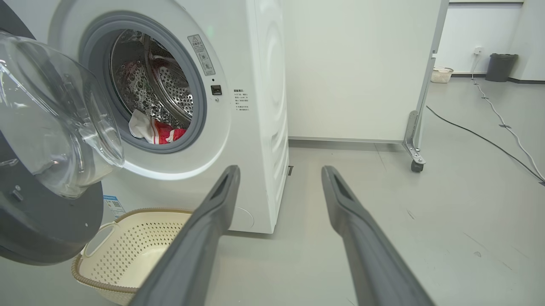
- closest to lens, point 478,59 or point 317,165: point 317,165
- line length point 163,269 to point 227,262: 624 mm
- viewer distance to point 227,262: 623 mm
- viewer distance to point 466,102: 1744 mm
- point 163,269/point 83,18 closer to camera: point 163,269
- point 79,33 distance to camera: 448 mm
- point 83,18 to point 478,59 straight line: 3635 mm
